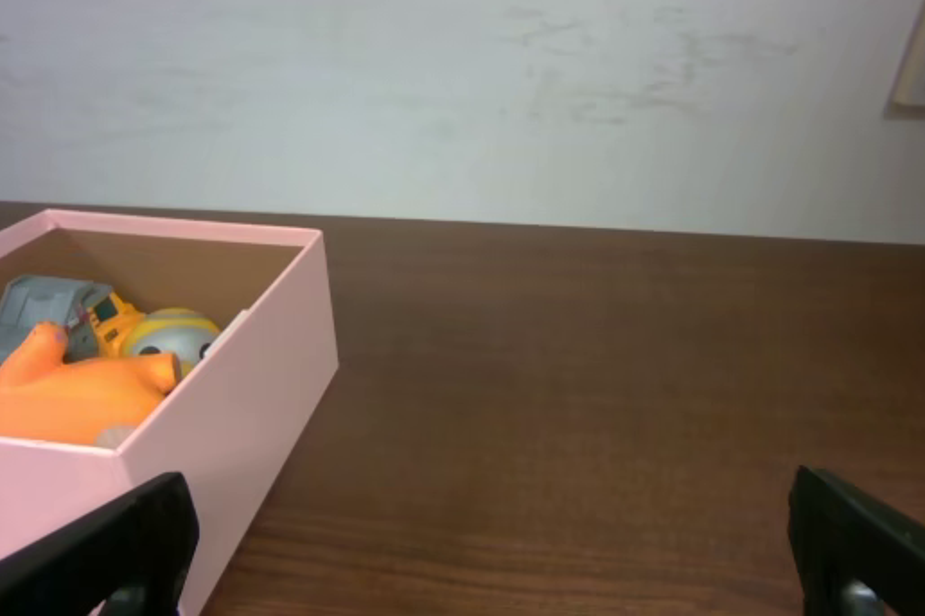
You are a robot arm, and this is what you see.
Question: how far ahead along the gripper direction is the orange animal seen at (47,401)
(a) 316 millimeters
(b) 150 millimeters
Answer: b

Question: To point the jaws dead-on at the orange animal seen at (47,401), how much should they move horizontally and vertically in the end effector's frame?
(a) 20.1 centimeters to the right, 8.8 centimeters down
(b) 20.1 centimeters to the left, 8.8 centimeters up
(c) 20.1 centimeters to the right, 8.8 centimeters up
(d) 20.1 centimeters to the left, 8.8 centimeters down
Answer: d

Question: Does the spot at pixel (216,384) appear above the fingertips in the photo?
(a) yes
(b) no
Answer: a

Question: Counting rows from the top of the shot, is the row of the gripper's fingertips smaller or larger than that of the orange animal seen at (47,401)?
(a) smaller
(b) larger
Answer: b

